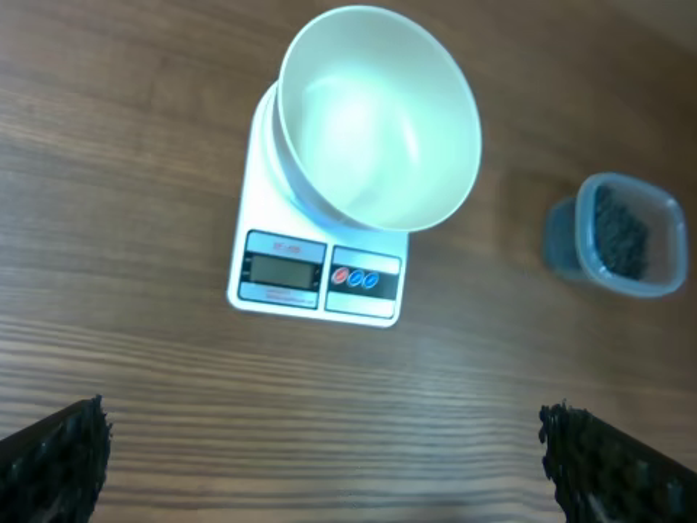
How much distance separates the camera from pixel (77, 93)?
Around 34.3 cm

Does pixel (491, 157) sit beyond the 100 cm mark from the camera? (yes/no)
No

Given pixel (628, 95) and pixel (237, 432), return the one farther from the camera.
Pixel (628, 95)

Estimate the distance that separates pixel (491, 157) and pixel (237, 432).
Around 37.9 cm

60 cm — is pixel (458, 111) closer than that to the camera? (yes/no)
Yes

